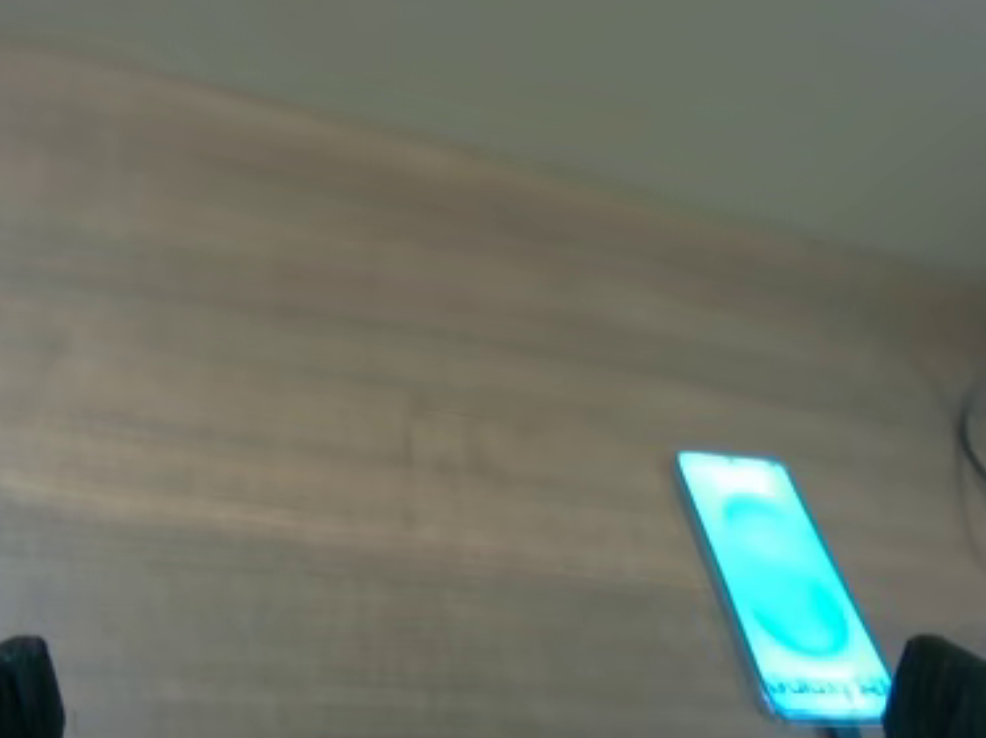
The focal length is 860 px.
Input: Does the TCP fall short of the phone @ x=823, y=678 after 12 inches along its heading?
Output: No.
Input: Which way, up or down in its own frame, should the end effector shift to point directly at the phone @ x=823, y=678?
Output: Down.
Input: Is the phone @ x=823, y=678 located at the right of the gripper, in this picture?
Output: Yes.
